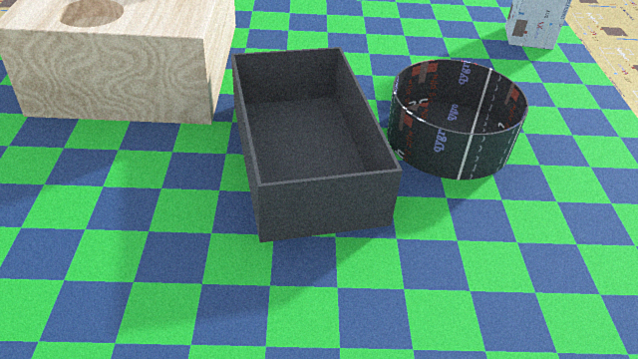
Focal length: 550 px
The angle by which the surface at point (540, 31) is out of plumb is 0 deg.
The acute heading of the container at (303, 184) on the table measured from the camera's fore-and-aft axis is 15 deg.
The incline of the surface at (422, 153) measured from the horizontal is 88 deg.
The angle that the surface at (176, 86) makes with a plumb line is 0 deg.
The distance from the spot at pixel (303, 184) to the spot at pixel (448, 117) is 0.161 metres.
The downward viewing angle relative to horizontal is 42 deg.
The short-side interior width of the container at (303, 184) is 0.072 metres.
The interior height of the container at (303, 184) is 0.040 metres.
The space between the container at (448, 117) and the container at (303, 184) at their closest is 0.021 metres.
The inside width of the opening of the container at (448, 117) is 0.085 metres.
